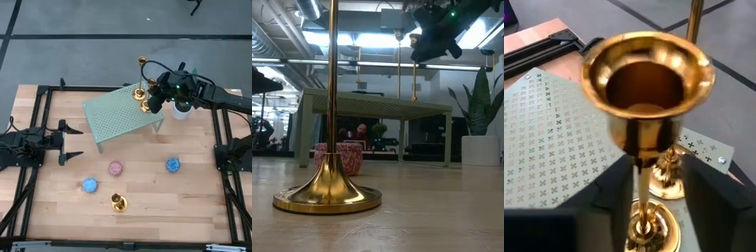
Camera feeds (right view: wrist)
Determine the displacement, expressed in the gripper frame, that brings the fingertips to the gold candle stick holder near column 643, row 105. Give it in cm. Return JSON. Positive means right and up and forward.
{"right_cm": -0.9, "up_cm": 3.2, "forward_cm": -0.8}
